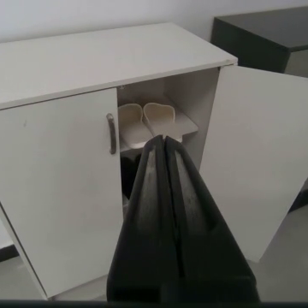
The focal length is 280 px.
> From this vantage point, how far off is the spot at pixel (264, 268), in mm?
It's roughly 964 mm from the lens.
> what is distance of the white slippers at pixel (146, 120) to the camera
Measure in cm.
Depth: 63.6 cm.
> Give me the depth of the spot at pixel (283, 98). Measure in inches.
19.5 in or so.
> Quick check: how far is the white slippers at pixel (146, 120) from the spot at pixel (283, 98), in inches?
Just about 11.0 in.
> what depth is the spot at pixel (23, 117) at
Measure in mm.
About 372 mm from the camera.
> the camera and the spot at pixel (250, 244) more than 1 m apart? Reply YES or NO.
NO
